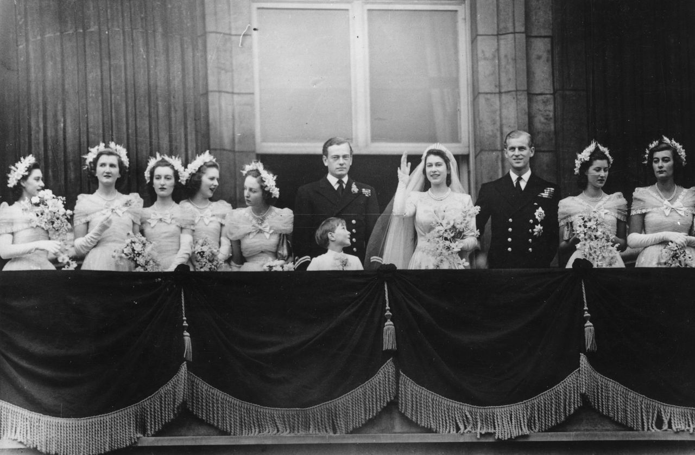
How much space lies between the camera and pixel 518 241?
26.9 ft

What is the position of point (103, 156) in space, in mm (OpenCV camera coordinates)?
(-1959, -566, 8344)

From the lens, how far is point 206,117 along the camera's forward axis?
8859mm

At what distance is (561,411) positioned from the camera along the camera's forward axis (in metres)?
7.29

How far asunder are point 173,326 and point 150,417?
25.5 inches

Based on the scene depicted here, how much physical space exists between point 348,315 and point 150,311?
4.60ft

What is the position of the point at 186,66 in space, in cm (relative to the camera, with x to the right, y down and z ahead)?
(-137, -137, 885)

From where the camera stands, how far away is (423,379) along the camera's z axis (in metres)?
7.32

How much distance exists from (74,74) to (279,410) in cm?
343

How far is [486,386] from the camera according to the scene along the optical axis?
7348mm

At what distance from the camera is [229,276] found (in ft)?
24.4

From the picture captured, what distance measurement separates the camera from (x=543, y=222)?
27.2ft

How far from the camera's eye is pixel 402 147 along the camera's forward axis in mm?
8930

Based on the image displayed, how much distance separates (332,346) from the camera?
738cm

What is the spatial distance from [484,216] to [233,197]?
6.82 ft

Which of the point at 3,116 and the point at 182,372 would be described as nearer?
the point at 182,372

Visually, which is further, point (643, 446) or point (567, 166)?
point (567, 166)

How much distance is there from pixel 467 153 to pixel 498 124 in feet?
1.20

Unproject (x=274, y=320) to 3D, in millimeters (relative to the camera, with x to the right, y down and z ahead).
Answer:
(-520, 665, 7406)

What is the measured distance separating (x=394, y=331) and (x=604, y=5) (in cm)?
368

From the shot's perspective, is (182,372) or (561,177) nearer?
(182,372)
